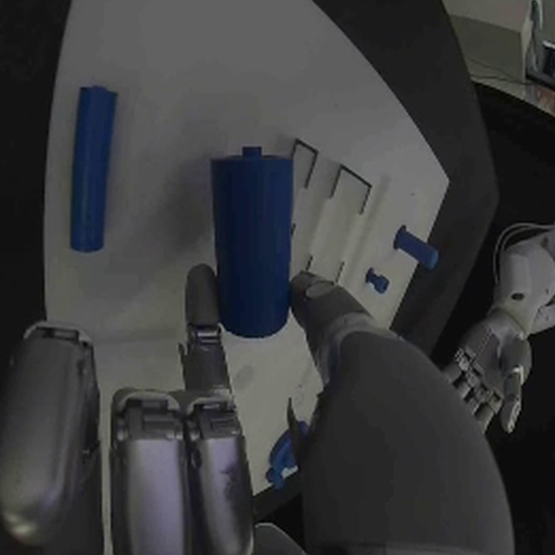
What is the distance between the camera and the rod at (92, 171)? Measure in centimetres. 9.2 centimetres
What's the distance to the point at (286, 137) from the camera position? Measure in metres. 0.162 metres
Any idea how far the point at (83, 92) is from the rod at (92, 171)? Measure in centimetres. 2.4 centimetres
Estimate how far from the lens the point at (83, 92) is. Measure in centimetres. 8.4 centimetres
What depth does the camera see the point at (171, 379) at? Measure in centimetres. 16.0 centimetres
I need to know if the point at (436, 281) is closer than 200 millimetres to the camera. No
